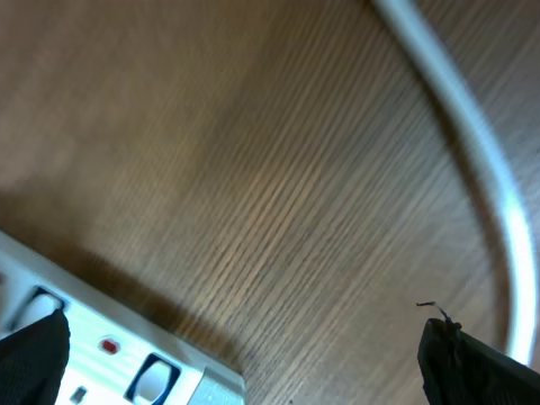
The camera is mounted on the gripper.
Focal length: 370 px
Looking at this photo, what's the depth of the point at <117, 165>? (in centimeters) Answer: 15.8 cm from the camera.
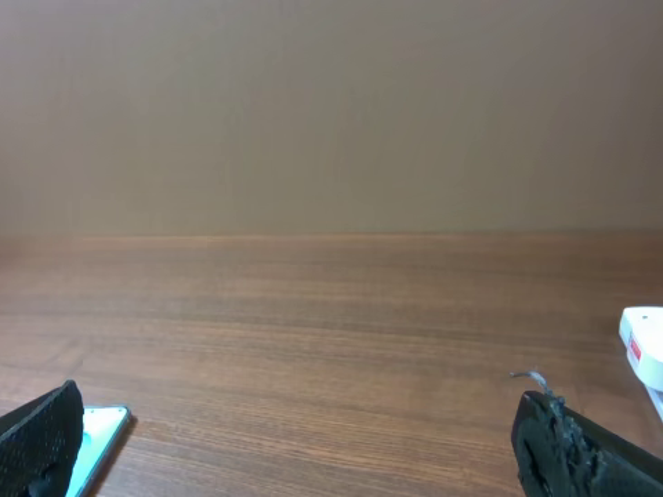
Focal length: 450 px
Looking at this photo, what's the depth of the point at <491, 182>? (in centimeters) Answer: 57.9 cm from the camera.
